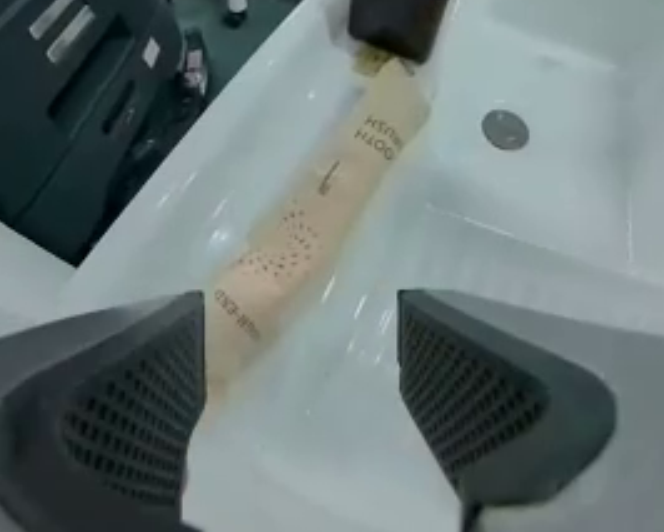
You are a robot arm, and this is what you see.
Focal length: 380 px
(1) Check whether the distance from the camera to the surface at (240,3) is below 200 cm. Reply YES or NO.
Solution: YES
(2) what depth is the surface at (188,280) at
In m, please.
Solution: 0.185 m
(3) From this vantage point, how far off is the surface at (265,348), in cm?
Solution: 18.8 cm
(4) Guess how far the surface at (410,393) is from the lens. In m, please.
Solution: 0.106 m
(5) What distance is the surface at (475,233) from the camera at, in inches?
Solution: 15.0 in
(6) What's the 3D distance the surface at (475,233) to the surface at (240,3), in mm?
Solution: 861 mm
